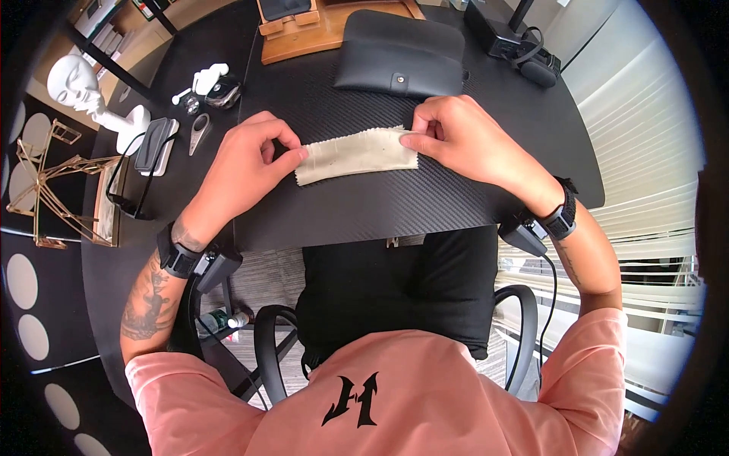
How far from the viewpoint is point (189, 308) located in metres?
0.252

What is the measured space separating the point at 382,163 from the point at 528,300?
0.425 meters

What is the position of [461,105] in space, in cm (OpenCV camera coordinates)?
(9.4, -10.7, 17.6)

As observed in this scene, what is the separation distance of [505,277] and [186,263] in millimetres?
1115

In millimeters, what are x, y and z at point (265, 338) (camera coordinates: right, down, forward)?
(-178, 222, 390)

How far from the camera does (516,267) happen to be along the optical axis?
0.974 m

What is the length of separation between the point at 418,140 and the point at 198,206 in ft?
0.751

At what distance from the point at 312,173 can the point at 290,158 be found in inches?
1.17

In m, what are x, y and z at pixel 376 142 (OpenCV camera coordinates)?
(0.021, -0.091, 0.250)

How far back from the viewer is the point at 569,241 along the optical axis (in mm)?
177

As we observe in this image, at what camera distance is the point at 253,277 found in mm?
1033

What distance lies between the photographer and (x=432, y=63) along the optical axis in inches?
9.26

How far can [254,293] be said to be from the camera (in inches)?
40.24

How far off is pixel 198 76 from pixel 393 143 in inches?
14.55

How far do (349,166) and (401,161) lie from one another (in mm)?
57

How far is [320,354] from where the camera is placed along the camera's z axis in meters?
0.460

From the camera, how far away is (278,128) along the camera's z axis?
0.218 m

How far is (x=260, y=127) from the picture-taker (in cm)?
20.2
